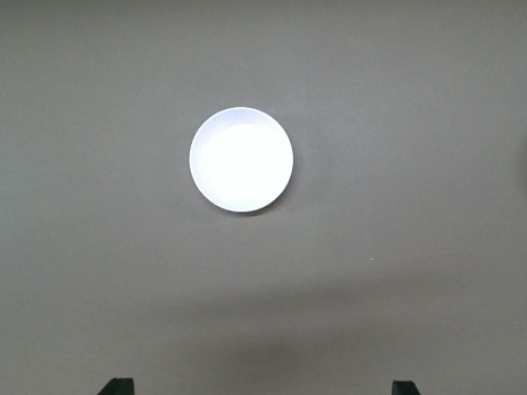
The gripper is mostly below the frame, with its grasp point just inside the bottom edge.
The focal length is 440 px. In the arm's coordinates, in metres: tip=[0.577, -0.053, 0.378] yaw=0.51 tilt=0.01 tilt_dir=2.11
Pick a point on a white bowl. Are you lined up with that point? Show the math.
White bowl: pixel (239, 154)
Spot straight below the gripper: (284, 250)
Gap right in the image: about -0.052 m
Gap up in the image: about 0.120 m
Image right, in the arm's axes = (cos(yaw), sin(yaw)) = (cos(0.51), sin(0.51)) = (0.873, 0.488)
Image up, in the arm's axes = (-sin(yaw), cos(yaw)) = (-0.488, 0.873)
Move = gap right * image right + gap up * image up = -0.052 * (0.873, 0.488) + 0.120 * (-0.488, 0.873) = (-0.104, 0.079) m
New position = tip + move = (0.577, -0.053) + (-0.104, 0.079) = (0.473, 0.026) m
Length of the move = sqrt((-0.104)^2 + 0.079^2) = 0.131 m
Lined up (within 0.02 m)? 0.131 >= 0.02, so no
